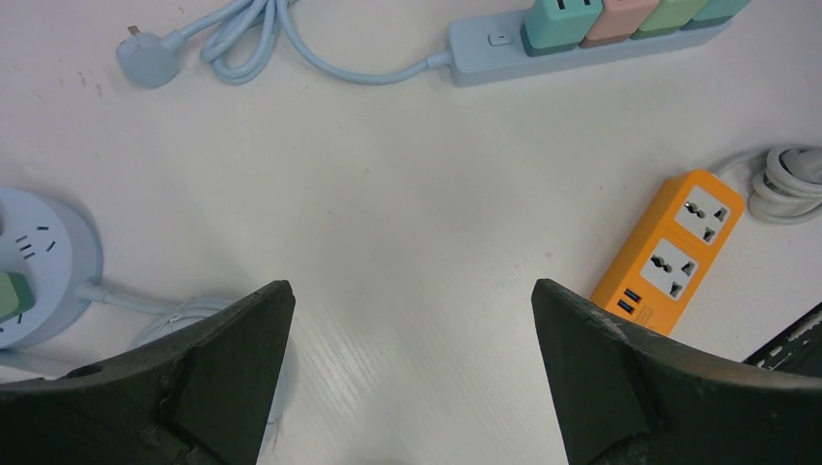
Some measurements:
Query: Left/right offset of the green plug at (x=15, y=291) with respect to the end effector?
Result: 9.7 inches left
